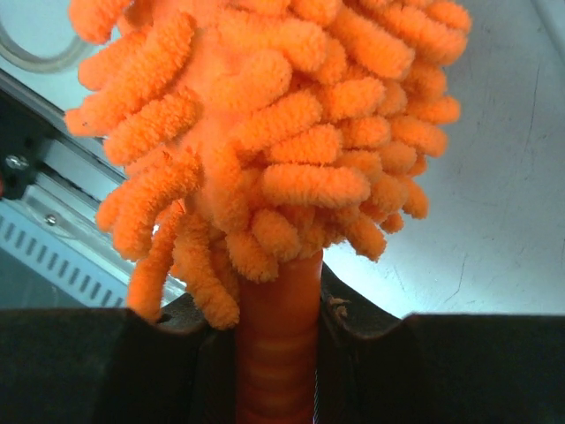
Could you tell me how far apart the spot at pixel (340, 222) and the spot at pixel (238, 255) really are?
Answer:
2.4 centimeters
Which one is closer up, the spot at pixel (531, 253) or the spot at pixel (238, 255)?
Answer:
the spot at pixel (238, 255)
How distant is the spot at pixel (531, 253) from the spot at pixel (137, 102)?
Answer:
26.2 centimeters
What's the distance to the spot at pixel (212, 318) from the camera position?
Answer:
7.4 centimeters
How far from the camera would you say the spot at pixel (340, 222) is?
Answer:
7.9 centimeters
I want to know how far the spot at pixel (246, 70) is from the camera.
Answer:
6.2 centimeters
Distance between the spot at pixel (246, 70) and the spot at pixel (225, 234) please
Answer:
3.5 centimeters
